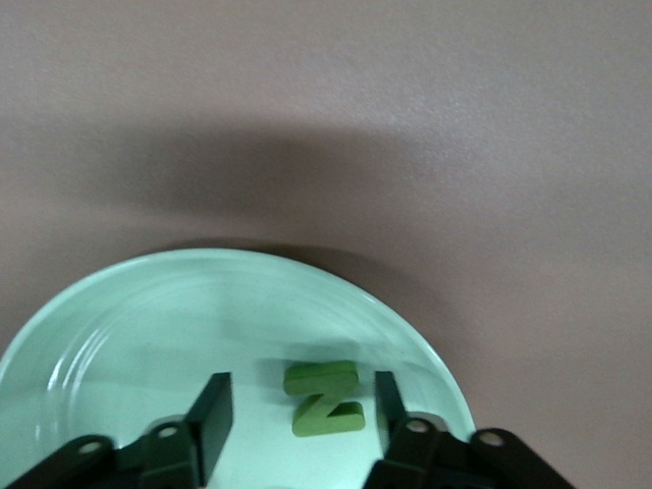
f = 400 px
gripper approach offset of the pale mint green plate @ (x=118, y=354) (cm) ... 0.7
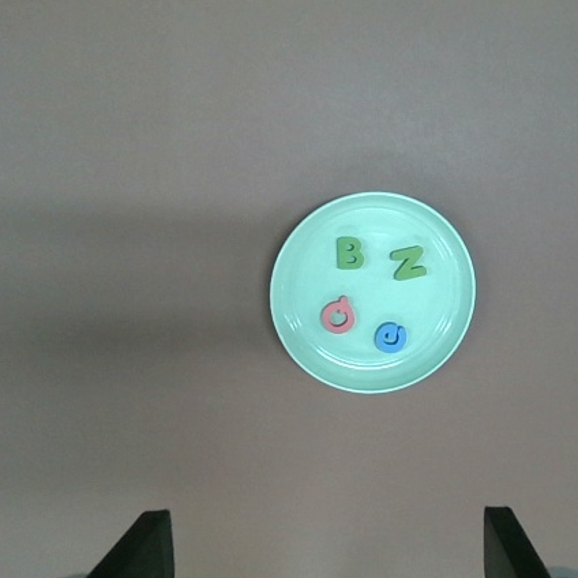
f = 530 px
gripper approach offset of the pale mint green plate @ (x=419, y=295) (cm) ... 37.5
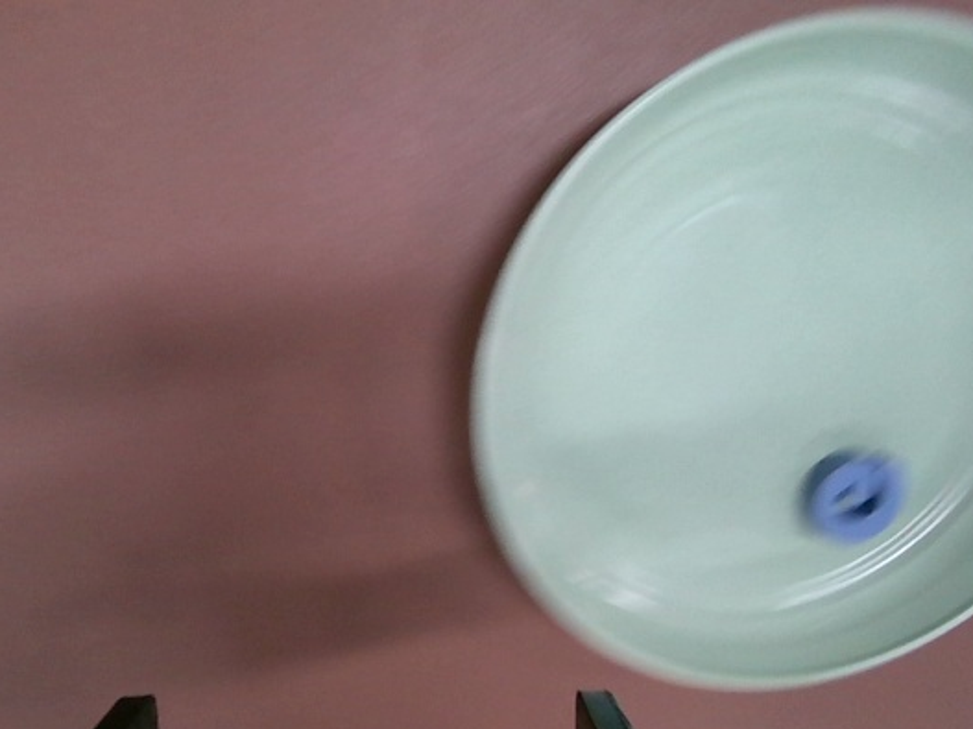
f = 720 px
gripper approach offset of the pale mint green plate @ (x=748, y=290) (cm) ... 6.6
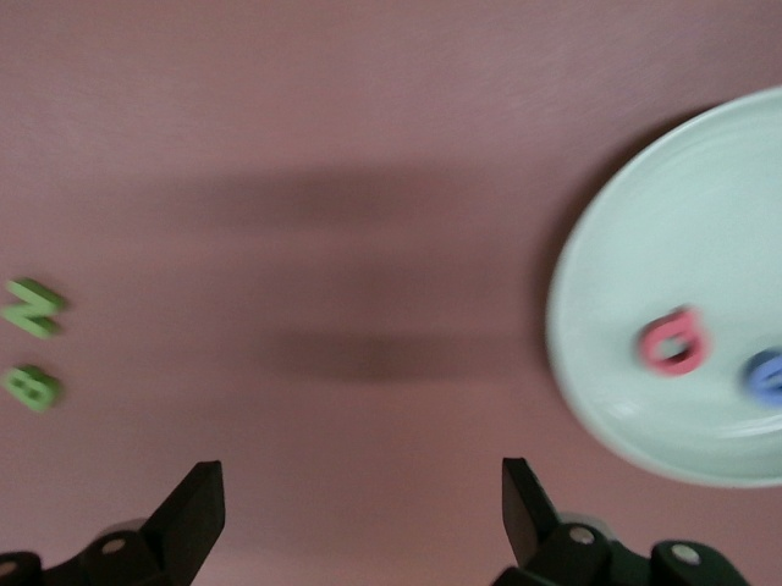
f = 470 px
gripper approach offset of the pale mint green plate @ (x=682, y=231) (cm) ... 7.9
